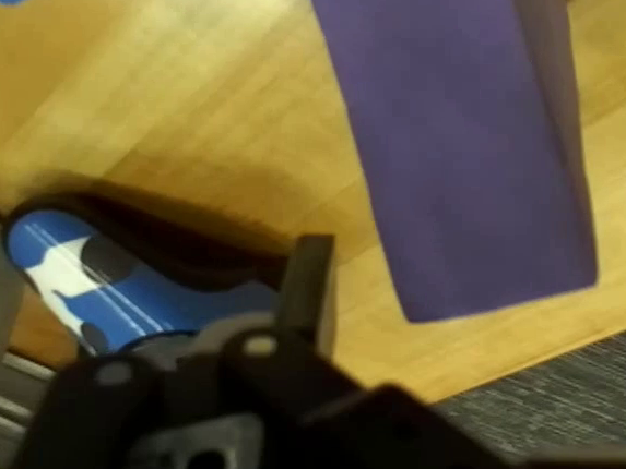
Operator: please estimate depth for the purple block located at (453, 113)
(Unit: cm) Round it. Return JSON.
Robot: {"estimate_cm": 13}
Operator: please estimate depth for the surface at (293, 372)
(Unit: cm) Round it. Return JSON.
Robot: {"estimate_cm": 11}
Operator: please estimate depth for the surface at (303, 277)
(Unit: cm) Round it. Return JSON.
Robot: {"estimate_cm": 14}
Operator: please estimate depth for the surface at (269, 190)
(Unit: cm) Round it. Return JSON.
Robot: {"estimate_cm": 24}
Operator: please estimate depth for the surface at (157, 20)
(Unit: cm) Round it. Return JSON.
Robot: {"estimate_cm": 20}
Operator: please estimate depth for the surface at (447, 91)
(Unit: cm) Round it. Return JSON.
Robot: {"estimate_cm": 13}
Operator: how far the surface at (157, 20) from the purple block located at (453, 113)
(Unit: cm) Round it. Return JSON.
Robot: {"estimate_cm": 10}
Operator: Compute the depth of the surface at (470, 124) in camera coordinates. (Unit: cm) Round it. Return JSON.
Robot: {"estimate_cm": 13}
